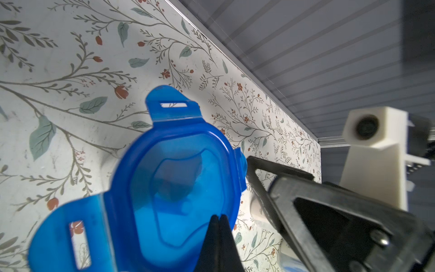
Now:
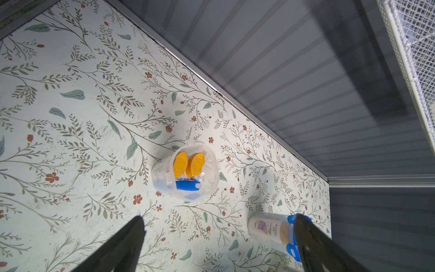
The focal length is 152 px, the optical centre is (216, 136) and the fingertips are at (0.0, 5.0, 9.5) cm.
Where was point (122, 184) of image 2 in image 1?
[34, 210]
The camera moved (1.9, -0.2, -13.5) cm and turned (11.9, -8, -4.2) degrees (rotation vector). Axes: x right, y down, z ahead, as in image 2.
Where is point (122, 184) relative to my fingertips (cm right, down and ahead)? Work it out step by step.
In image 1: (34, 210)
Lens distortion: small
Corrected for the turn = (34, 210) rotated by (-11.9, 8, 4.2) degrees = (57, 226)
Disparity in x = 57 − 122 = -65 px
Pixels from centre = 57 − 216 = -159 px
Depth = (focal length × move right − pixels from centre × move ahead) ÷ disparity = (152 × 1.9 − (-159) × (-13.5)) ÷ (-65) = (288.8 − 2146.5) ÷ (-65) = -1857.7 ÷ (-65) = 28.6 cm
Right of the camera ≈ -17.6 cm
Down from the camera ≈ 8.6 cm
From the fingertips = (right, down, depth) − fingertips = (-17.6, 8.6, 28.6) − (0.0, 5.0, 9.5) = (-17.6, 3.6, 19.1) cm
Between the fingers? no
